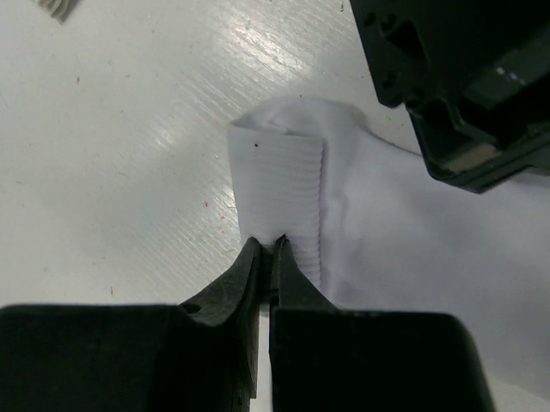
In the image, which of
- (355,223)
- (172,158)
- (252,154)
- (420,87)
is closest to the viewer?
(420,87)

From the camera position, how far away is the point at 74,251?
20.4 centimetres

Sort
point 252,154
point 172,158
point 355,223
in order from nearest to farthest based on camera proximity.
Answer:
1. point 252,154
2. point 355,223
3. point 172,158

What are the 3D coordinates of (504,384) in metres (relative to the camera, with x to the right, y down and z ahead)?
(0.098, 0.080, 0.148)

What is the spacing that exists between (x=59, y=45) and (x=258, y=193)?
0.529ft

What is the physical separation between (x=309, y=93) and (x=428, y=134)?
4.00 inches

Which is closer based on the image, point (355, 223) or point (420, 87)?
point (420, 87)

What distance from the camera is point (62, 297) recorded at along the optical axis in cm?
20.9

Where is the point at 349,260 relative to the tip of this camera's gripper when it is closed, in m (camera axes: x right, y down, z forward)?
(0.037, 0.008, 0.012)

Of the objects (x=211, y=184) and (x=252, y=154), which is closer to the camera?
(x=252, y=154)

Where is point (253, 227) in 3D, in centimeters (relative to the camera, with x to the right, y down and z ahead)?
(-1.2, 0.9, 14.1)

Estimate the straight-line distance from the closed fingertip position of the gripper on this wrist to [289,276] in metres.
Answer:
0.052

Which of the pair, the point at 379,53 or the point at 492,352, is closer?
the point at 379,53

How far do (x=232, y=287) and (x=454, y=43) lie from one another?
0.073 meters

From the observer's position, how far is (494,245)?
0.145 meters

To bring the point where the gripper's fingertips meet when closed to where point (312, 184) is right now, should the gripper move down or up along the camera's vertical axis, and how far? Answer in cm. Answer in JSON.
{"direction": "up", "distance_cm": 2.6}

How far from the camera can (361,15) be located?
8.5cm

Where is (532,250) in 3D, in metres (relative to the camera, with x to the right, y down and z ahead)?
(0.106, 0.019, 0.142)

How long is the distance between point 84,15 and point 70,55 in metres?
0.024

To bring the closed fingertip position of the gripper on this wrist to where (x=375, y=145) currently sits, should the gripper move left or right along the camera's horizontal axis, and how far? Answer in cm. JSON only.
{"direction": "right", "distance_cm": 4.8}

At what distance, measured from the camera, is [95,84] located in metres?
0.191

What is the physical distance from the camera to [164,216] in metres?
0.186

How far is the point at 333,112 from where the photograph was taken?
0.511 feet

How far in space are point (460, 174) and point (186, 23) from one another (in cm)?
15.8

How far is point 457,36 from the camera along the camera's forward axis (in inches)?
2.29

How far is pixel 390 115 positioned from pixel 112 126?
151 mm

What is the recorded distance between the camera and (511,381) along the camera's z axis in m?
0.147
